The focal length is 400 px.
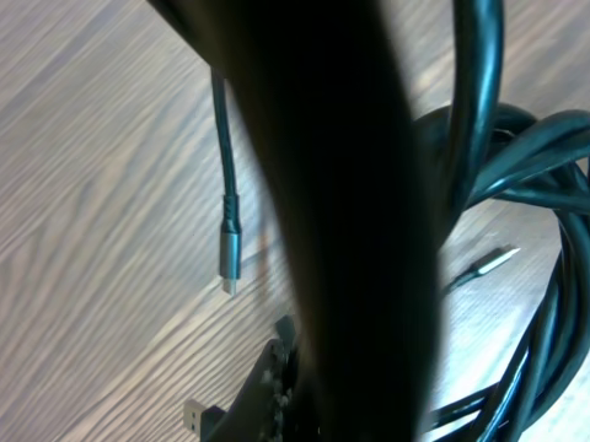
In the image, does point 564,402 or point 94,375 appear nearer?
point 564,402

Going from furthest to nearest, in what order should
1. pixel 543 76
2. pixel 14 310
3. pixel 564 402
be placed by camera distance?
pixel 14 310
pixel 543 76
pixel 564 402

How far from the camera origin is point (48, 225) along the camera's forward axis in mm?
302

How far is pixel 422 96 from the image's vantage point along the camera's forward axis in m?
0.283

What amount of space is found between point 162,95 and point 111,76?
44 mm

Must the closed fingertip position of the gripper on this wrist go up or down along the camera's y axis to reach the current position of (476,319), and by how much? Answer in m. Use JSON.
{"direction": "down", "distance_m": 0.033}

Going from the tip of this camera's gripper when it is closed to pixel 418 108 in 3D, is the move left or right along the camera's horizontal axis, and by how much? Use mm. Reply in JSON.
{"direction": "right", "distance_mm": 85}

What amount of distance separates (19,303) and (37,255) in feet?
0.121

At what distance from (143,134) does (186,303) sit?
0.129 metres

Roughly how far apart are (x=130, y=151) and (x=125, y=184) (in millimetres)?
25

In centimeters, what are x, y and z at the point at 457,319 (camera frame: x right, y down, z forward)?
(11.1, 6.7, 26.6)

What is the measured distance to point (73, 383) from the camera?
289 millimetres

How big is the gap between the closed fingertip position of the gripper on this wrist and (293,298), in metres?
0.185

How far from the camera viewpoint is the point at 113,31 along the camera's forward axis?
312 millimetres

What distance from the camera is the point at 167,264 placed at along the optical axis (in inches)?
11.42

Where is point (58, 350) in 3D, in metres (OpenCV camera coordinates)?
(-0.169, 0.093, 0.292)

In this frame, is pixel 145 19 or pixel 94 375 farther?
pixel 145 19

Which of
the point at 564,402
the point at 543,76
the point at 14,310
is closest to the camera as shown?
the point at 564,402

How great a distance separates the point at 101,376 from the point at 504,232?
11.82 inches

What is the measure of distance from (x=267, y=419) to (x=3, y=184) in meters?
0.334

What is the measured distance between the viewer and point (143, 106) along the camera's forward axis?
0.997 ft

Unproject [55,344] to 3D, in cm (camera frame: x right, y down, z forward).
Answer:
(-17.1, 8.9, 29.3)

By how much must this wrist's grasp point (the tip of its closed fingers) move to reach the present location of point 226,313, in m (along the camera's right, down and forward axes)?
(-0.051, 0.031, 0.187)

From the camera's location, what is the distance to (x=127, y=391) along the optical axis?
284mm

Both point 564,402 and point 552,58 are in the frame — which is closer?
point 564,402

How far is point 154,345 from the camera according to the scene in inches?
11.24

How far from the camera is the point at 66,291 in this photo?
0.296 meters
